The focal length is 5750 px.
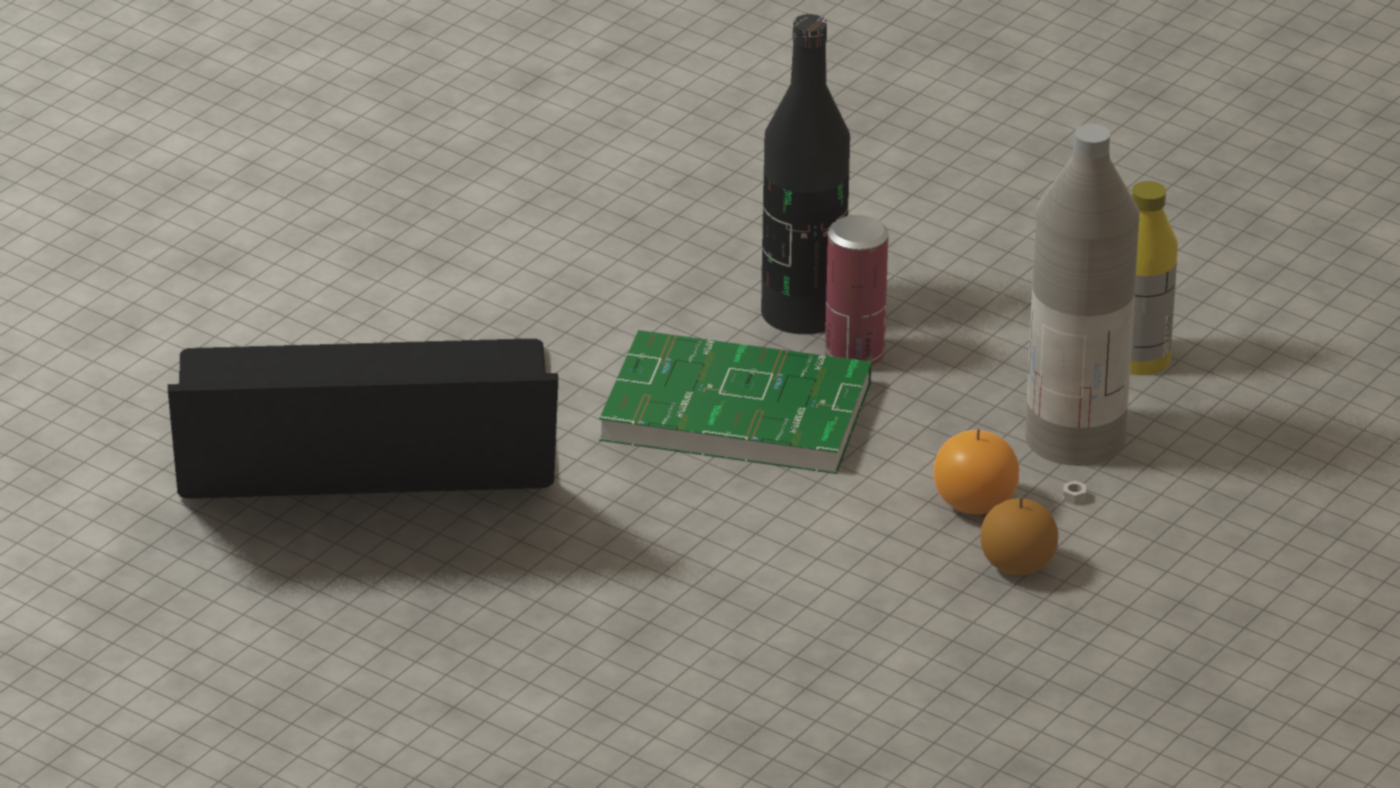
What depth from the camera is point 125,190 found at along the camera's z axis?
5.339m

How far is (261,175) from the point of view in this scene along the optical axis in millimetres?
5363

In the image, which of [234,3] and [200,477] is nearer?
[200,477]

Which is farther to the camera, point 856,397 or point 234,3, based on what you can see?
point 234,3

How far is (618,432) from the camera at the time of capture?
5000 mm

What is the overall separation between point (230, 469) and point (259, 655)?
0.209m

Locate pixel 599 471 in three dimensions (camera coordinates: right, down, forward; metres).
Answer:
(-0.087, 0.067, 4.969)

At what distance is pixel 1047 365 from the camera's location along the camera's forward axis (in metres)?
4.939

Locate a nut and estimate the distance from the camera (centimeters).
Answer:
[1074,492], 493.2 centimeters

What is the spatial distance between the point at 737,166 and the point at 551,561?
65.5 cm

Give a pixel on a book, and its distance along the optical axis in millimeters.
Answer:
[736,401], 5019 millimeters

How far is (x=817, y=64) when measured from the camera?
5.021m

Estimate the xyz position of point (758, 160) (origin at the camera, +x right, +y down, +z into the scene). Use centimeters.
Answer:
(5.5, -21.9, 539.4)

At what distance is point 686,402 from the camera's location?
501.6 cm

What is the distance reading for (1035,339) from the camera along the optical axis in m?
4.942

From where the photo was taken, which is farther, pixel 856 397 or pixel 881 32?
pixel 881 32

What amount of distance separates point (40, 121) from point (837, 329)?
0.851 meters

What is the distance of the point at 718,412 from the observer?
5.004 m

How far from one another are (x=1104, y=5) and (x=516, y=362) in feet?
2.827
